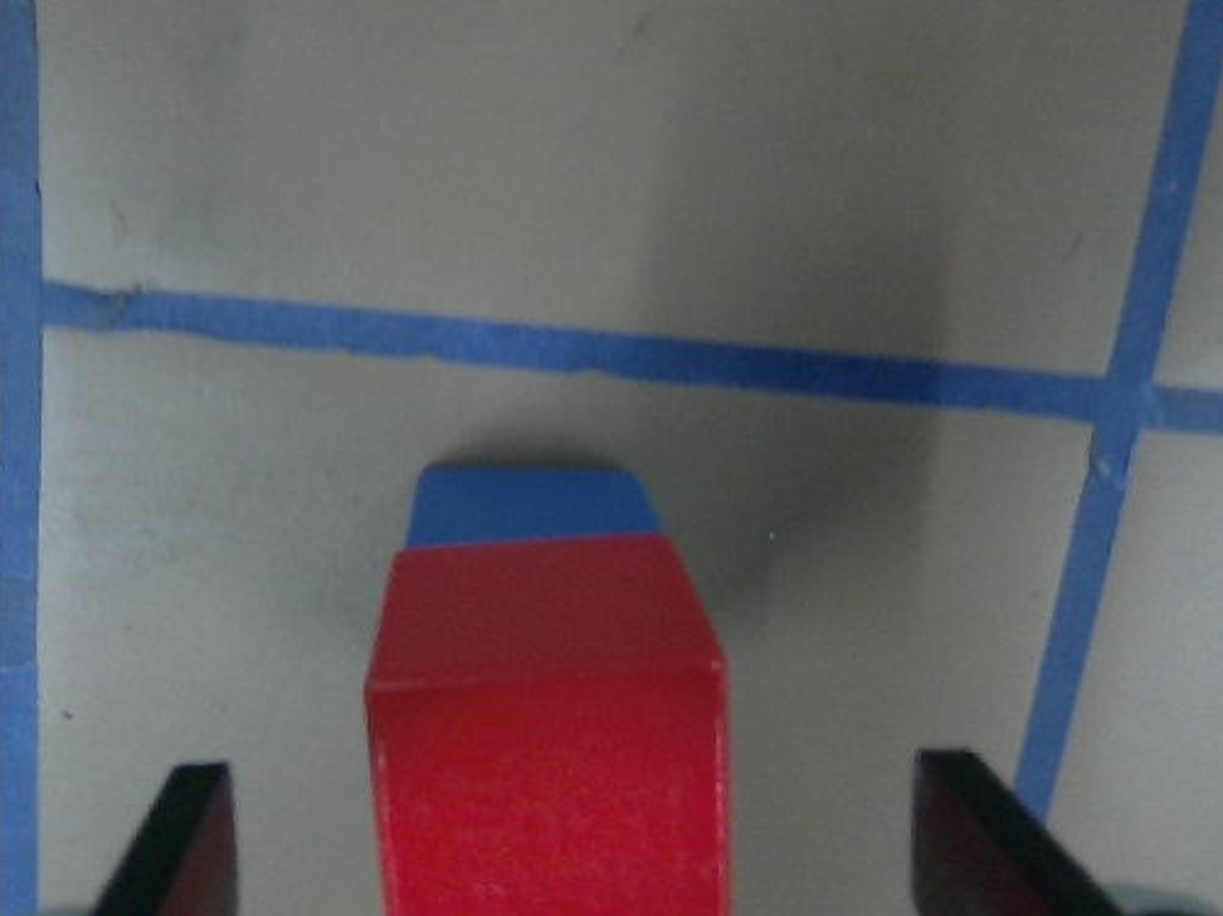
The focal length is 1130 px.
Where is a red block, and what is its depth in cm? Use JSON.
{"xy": [544, 688], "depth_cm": 15.3}
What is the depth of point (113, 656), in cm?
25.6
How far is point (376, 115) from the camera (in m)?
0.229
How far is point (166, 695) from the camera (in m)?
0.258
